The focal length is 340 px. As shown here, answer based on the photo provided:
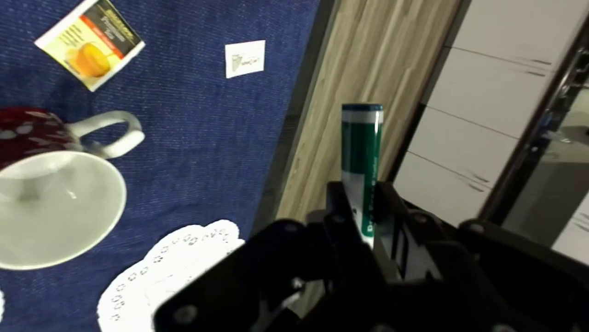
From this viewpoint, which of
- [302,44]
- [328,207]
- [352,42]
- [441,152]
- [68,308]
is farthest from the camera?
[441,152]

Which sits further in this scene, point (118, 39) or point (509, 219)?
point (509, 219)

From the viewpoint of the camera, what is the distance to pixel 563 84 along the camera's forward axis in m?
2.773

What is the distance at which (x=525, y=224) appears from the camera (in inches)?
123.84

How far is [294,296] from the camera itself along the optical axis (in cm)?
12.2

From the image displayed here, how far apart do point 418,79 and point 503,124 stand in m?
0.790

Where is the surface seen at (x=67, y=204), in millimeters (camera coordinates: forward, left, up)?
(296, 201, -33)

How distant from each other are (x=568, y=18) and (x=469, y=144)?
1130mm

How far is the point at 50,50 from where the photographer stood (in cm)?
26.8

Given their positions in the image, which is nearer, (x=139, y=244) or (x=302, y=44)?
(x=139, y=244)

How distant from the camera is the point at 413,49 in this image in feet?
8.543

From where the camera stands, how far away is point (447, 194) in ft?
10.151

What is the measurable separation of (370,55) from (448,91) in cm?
125.2

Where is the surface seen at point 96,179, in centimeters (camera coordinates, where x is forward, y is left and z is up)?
(28.1, 16.6, -1.1)

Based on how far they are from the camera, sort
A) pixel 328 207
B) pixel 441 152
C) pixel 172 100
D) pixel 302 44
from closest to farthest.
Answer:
pixel 328 207 < pixel 172 100 < pixel 302 44 < pixel 441 152

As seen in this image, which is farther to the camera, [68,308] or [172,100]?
[68,308]

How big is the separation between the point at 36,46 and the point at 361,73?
6.899ft

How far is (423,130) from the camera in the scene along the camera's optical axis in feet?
10.458

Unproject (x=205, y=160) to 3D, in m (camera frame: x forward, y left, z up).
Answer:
(0.451, 0.122, 0.008)

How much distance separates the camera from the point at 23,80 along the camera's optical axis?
0.267m

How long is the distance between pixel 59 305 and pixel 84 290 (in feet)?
0.090

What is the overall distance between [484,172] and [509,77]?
2.637ft

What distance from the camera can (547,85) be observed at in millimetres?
2619
